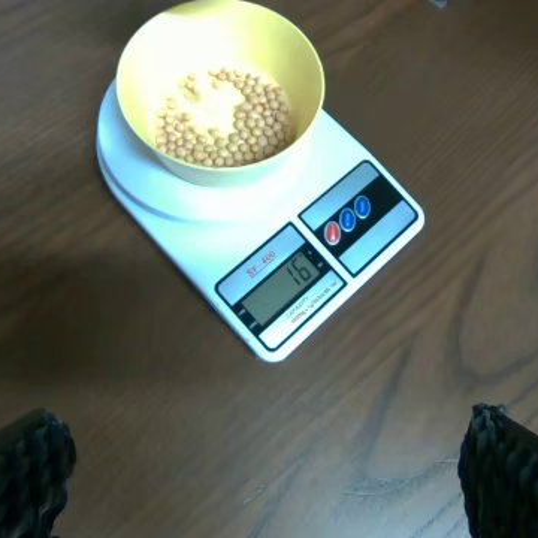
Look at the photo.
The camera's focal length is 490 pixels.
Operator: How far vertically does the bowl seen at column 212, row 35 sit from the gripper's forward line, in the gripper's own frame? Use a full sentence.
Robot: According to the wrist camera, the bowl sits relative to the claw's center line at 0.07 meters up.
Operator: sideways offset the display vs gripper
Use a full sentence.
Robot: The TCP must translate sideways to align with the display, by 0.01 meters to the right.
Operator: Which way, and how far, should the hand shift sideways to be centered on the bowl? Use a full sentence.
Robot: Centering the tool tip on the bowl calls for a sideways translation of 0.04 meters to the left.
Operator: whats the distance to the white scale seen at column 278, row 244 from the gripper fingers
Use a full sentence.
Robot: The Euclidean distance from the gripper fingertips to the white scale is 0.23 meters.
Operator: Determine if the end effector, advanced 0.11 meters along its pointing direction, would still be short of the display.
Robot: yes
Operator: Camera-to-bowl range? Use a full sentence.
Robot: The picture puts the bowl at a depth of 0.31 meters.
